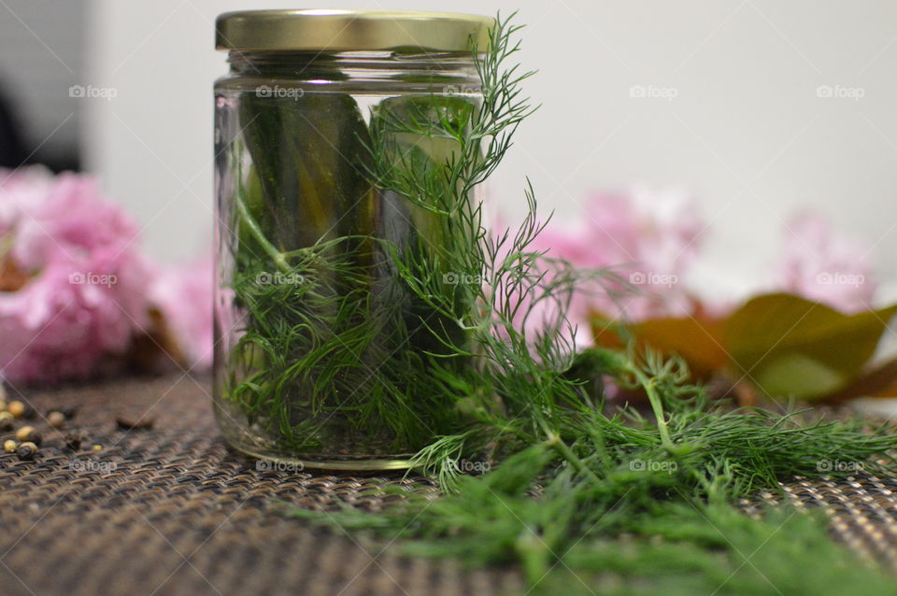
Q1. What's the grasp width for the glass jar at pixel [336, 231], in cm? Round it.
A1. 6 cm

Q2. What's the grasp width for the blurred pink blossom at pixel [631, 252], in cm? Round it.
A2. 6 cm

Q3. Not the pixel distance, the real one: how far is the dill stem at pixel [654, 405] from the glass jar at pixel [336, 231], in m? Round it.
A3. 0.10 m

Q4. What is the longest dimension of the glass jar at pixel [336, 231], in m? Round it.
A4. 0.12 m

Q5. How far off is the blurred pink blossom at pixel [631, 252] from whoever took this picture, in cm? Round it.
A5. 54 cm

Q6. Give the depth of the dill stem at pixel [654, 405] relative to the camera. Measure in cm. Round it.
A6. 38 cm

